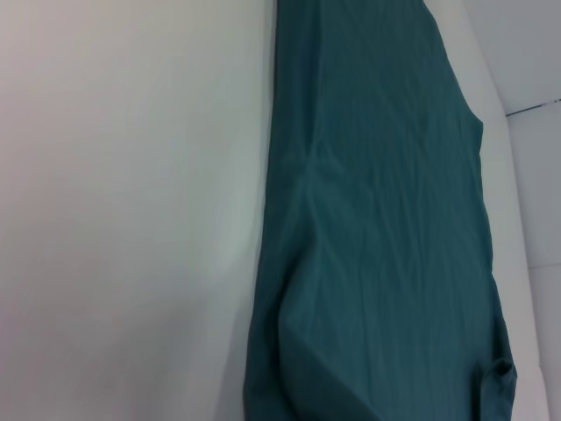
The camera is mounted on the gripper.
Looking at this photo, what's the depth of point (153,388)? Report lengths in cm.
17.9 centimetres
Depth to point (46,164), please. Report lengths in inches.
6.4 inches
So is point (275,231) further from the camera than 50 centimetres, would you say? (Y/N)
N
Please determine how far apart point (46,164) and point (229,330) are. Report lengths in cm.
9.8 centimetres
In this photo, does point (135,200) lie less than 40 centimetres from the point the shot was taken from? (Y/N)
Y
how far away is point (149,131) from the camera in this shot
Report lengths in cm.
20.3 centimetres
